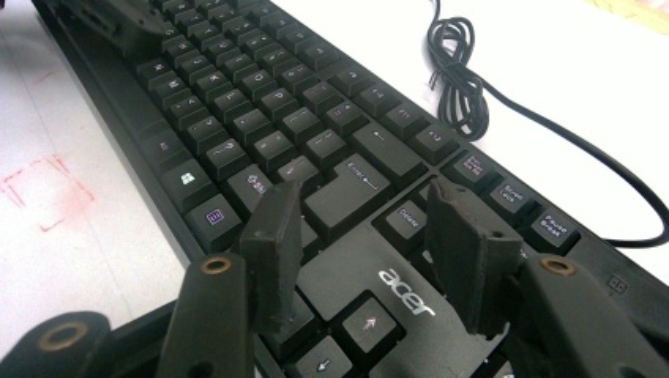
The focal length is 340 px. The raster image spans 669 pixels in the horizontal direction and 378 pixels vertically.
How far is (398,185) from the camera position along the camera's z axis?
0.474 feet

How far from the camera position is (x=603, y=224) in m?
0.16

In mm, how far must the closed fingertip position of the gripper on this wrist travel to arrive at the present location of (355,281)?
29

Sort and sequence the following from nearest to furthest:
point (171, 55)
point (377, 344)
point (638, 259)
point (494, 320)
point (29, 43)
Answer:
point (494, 320) < point (377, 344) < point (638, 259) < point (171, 55) < point (29, 43)

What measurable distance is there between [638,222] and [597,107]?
85 millimetres

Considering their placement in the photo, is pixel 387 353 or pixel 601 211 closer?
pixel 387 353

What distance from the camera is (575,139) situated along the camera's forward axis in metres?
0.13

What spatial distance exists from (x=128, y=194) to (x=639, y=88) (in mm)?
310

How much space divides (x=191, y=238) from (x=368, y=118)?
3.74 inches

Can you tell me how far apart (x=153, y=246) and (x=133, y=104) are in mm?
76

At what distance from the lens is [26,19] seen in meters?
0.25

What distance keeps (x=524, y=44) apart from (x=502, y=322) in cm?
24.1

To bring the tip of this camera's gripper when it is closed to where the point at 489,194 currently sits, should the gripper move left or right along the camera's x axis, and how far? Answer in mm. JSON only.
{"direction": "right", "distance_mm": 55}

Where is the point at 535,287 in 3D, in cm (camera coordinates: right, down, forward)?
(3.7, 1.8, 6.3)

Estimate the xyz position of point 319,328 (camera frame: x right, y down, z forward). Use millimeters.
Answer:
(-5, 47, 115)

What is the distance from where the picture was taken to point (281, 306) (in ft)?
0.24

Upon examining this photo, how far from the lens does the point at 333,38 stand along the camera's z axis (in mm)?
243

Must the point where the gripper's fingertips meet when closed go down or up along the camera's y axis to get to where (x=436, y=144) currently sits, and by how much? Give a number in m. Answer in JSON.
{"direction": "up", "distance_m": 0.026}

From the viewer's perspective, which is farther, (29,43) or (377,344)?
(29,43)

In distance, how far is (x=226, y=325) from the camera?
0.179 feet

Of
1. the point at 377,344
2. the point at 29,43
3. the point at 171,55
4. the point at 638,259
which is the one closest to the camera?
the point at 377,344

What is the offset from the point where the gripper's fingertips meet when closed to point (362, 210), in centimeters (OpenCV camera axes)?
(0.2, 0.2, 2.5)

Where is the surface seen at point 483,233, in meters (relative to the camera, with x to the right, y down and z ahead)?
(0.031, 0.010, 0.072)

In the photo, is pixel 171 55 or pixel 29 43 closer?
pixel 171 55

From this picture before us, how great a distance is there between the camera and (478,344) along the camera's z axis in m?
0.11

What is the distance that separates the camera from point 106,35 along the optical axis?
0.638ft

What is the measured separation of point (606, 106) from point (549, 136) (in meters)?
0.06
